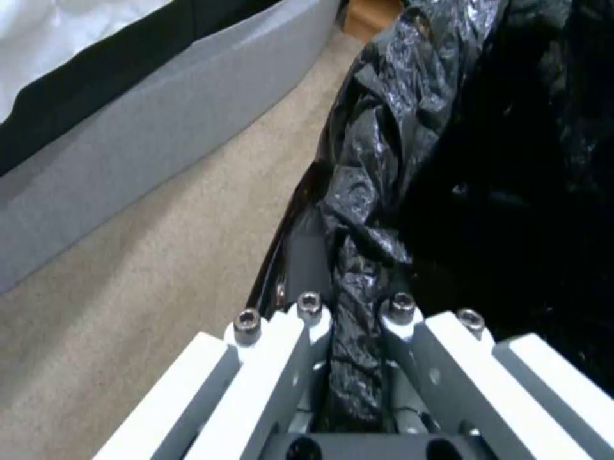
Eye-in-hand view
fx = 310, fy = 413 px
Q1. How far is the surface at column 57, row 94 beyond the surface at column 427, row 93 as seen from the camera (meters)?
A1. Behind the surface at column 427, row 93, at a greater camera distance, sits the surface at column 57, row 94, by 0.213 m.

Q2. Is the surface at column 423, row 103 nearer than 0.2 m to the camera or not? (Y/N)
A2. Y

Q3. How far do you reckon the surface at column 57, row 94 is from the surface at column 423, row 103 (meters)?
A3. Measured point to point, the surface at column 57, row 94 and the surface at column 423, row 103 are 0.424 m apart.

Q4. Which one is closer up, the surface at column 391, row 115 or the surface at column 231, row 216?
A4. Comparing the surface at column 391, row 115 with the surface at column 231, row 216, the nearer to the camera is the surface at column 391, row 115.

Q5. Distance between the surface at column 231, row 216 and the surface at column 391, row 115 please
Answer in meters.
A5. The segment joining the surface at column 231, row 216 and the surface at column 391, row 115 has a length of 0.524 m.

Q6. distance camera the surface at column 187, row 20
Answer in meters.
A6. From the viewpoint of this photo, the surface at column 187, row 20 is 0.531 m away.

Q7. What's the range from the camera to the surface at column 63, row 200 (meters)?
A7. The camera sees the surface at column 63, row 200 at a depth of 0.472 m.

